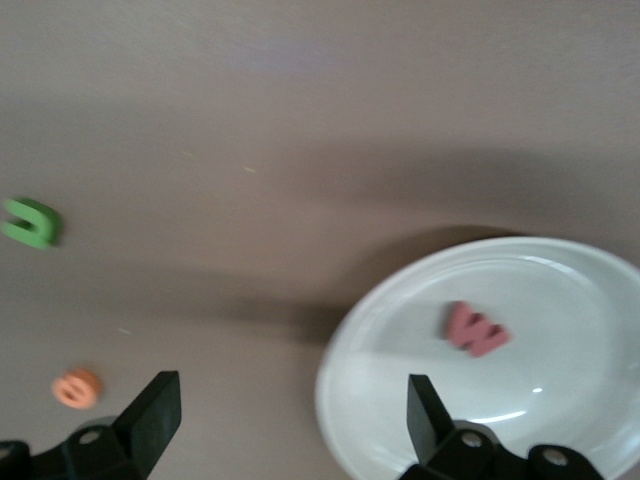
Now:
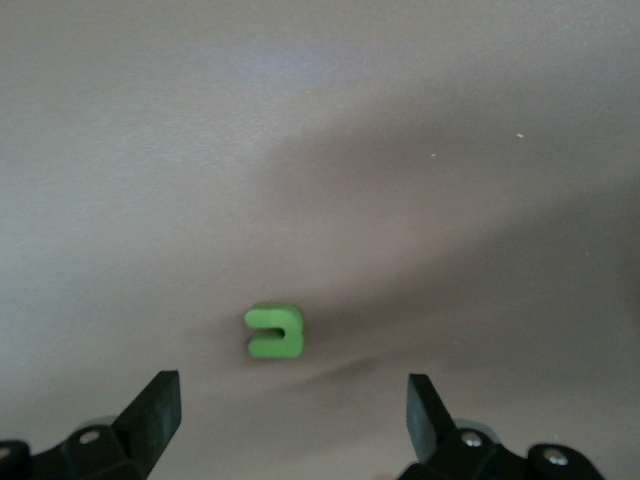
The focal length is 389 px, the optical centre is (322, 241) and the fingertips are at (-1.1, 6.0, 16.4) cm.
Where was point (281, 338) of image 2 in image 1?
[32, 231]
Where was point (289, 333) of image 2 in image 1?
[39, 230]
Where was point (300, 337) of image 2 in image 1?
[47, 236]
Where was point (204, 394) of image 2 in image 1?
out of view
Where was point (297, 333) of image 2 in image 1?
[46, 233]
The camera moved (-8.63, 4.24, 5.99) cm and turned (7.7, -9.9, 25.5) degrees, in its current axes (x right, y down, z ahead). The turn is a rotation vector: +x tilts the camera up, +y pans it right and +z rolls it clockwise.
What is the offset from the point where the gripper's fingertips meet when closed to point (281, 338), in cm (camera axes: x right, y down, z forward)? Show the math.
Match in image 1: (32, 231)
Lens distortion: small
Corrected for the turn = (32, 231) rotated by (-7.7, 9.9, -25.5) degrees = (150, 383)
Shift in x = 150 - 281 = -131 px
Pixels from centre = 150 - 322 = -172 px
Depth = (focal length * move right - pixels from centre * move ahead) / shift = (389 * (-8.63) - (-172) * 5.99) / (-131) = (-3357.07 - (-1030.28)) / (-131) = -2326.79 / (-131) = 17.8 cm
Right of the camera = (x - centre x) * depth / focal length = (281 - 322) * 17.8 / 389 = -1.9 cm
Down from the camera = (y - centre y) * depth / focal length = (338 - 241) * 17.8 / 389 = 4.4 cm
Offset = (right, down, depth) - fingertips = (-1.9, 4.4, 17.8) - (-1.1, 6.0, 16.4) = (-0.8, -1.6, 1.4) cm
Between the fingers? no
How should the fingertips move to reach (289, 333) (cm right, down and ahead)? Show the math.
Match in image 1: (39, 230)
Lens distortion: small
Corrected for the turn = (39, 230) rotated by (-7.7, 9.9, -25.5) degrees = (155, 380)
Shift in x = 155 - 289 = -134 px
Pixels from centre = 155 - 322 = -167 px
Depth = (focal length * move right - pixels from centre * move ahead) / shift = (389 * (-8.63) - (-167) * 5.99) / (-134) = (-3357.07 - (-1000.33)) / (-134) = -2356.74 / (-134) = 17.6 cm
Right of the camera = (x - centre x) * depth / focal length = (289 - 322) * 17.6 / 389 = -1.5 cm
Down from the camera = (y - centre y) * depth / focal length = (333 - 241) * 17.6 / 389 = 4.2 cm
Offset = (right, down, depth) - fingertips = (-1.5, 4.2, 17.6) - (-1.1, 6.0, 16.4) = (-0.4, -1.8, 1.2) cm
Between the fingers? maybe
